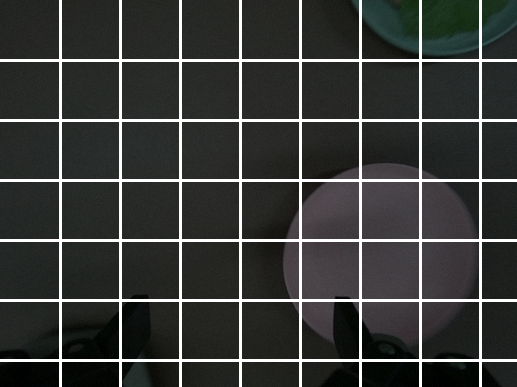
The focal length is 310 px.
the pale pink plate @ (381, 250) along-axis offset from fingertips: 0.174 meters
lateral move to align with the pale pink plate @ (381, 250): Right: 0.141 meters
